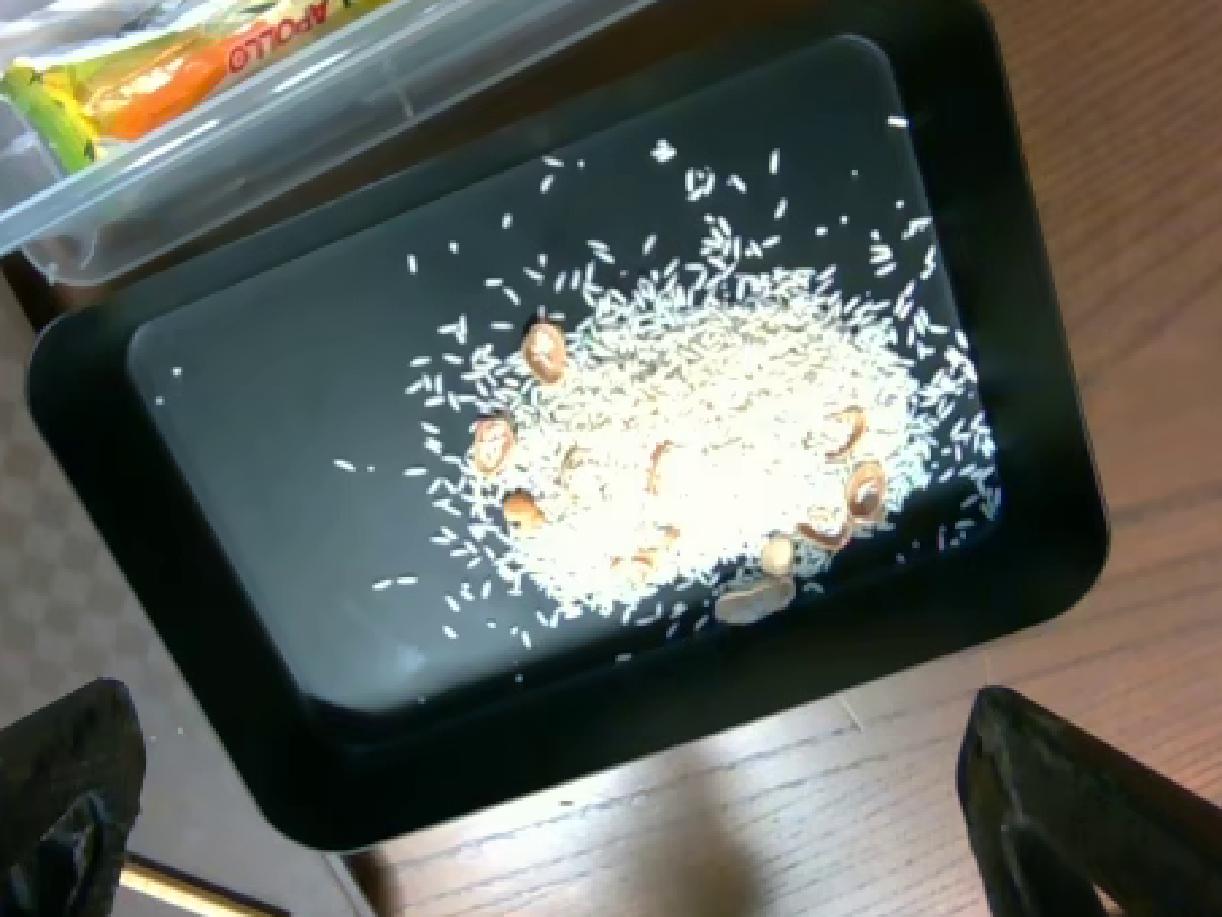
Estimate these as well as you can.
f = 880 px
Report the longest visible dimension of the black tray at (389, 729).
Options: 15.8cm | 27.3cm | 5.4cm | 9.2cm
27.3cm
